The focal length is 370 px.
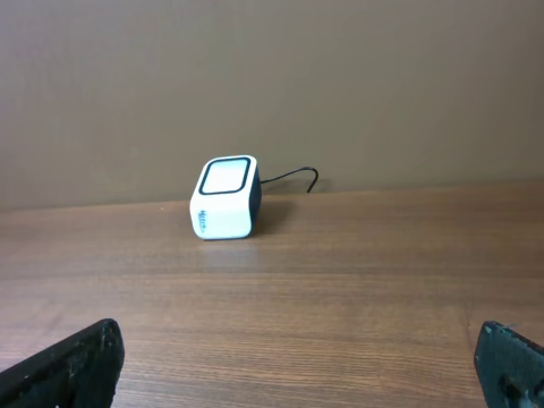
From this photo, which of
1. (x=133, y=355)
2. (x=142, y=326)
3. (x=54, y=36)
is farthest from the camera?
(x=54, y=36)

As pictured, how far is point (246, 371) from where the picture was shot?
32.5 cm

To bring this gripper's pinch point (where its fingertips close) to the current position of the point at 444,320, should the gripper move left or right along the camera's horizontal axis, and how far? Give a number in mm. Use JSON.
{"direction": "right", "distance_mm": 155}

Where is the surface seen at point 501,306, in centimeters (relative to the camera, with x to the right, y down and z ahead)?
(21.9, 9.8, 33.3)

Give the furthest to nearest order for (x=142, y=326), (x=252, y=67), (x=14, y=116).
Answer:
(x=14, y=116) > (x=252, y=67) > (x=142, y=326)

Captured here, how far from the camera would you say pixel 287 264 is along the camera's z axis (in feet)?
1.517

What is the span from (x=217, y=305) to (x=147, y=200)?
1.333ft

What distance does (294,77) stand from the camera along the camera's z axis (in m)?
0.582

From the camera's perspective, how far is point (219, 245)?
1.753 feet

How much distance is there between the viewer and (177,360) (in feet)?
1.153

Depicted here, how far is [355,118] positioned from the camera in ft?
1.927

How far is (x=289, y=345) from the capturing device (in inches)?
13.46

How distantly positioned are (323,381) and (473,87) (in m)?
0.469

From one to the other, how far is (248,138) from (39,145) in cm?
43.1

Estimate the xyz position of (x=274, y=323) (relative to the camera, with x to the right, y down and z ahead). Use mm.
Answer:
(4, 121, 372)

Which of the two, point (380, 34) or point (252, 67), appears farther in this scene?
point (252, 67)

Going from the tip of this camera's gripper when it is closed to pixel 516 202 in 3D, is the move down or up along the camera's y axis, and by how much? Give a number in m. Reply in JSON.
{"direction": "up", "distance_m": 0.037}

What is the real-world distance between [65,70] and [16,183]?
29.4 centimetres

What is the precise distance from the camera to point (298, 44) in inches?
21.99

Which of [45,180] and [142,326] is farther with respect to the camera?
[45,180]

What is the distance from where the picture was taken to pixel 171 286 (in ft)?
1.521

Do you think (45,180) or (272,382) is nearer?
(272,382)

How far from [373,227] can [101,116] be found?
1.727 ft

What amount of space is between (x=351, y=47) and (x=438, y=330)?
41.4 cm

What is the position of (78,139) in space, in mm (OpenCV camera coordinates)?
(-367, -122, 727)

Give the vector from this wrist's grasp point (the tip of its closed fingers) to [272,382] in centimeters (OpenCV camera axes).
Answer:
(-0.6, 11.5, 21.4)

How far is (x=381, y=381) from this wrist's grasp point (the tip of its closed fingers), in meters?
0.237
